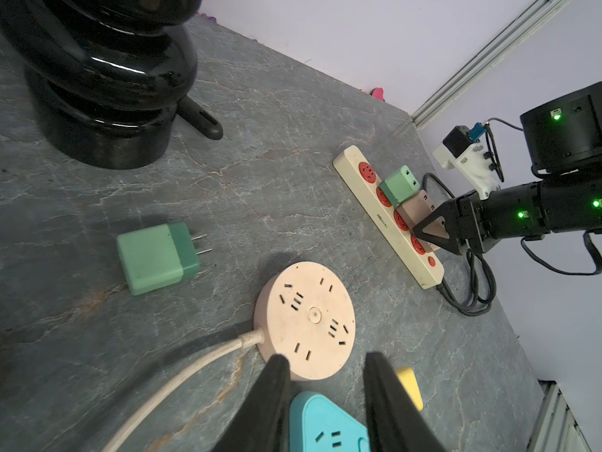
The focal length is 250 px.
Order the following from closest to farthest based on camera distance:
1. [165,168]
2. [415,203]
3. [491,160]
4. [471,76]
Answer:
[165,168]
[491,160]
[415,203]
[471,76]

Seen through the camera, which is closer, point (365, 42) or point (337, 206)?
point (337, 206)

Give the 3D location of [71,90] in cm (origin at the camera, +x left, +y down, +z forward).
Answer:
(13.9, -7.7, 16.6)

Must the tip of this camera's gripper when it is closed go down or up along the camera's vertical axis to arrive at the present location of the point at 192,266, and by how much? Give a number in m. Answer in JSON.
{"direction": "up", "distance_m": 0.020}

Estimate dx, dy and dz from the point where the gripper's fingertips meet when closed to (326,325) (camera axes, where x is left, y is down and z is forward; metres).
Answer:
(-0.016, 0.038, 0.145)

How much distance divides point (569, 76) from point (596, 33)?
0.078m

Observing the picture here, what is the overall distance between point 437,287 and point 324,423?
0.314m

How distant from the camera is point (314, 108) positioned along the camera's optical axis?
44.1 centimetres

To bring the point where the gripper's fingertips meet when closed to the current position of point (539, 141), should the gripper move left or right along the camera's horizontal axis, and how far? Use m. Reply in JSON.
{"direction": "right", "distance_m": 0.217}

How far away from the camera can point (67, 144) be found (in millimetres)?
208

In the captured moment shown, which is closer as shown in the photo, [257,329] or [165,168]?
[257,329]

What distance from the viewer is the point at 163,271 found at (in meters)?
0.194

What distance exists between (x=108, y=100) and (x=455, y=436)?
1.567 ft

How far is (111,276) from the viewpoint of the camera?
0.200 metres

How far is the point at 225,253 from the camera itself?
0.252 metres

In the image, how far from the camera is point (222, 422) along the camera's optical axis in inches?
7.77

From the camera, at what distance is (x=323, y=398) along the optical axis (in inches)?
8.07

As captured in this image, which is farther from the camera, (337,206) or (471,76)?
(471,76)

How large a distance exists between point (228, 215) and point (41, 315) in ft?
0.473

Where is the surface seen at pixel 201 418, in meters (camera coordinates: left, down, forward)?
(0.071, 0.130, 0.192)

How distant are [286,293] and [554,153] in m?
0.275

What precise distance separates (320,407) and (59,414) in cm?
16.3

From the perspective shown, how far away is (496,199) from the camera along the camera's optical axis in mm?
272

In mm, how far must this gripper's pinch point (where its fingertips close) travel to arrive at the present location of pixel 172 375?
150

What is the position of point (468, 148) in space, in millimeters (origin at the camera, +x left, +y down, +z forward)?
(-200, -86, 285)

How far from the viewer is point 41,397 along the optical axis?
0.160 meters

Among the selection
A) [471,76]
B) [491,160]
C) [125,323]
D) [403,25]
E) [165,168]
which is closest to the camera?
[125,323]
